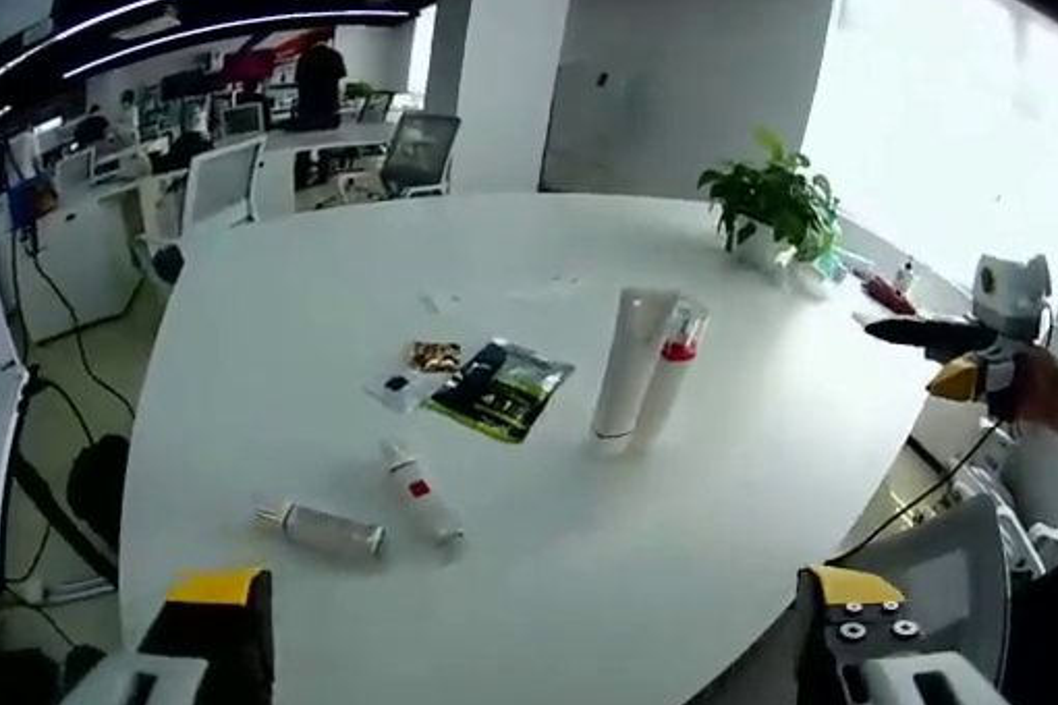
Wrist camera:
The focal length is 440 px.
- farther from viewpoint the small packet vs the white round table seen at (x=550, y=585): The small packet
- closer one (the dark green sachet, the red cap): The red cap
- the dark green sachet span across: 11.4 centimetres
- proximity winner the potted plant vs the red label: The red label
